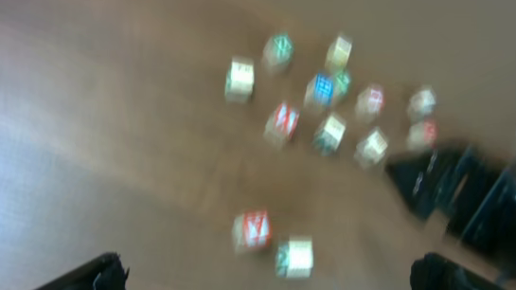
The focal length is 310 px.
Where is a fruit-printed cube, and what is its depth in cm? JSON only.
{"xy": [252, 226], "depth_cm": 33.0}
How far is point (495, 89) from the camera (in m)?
0.533
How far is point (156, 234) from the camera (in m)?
0.315
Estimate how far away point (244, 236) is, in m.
0.331
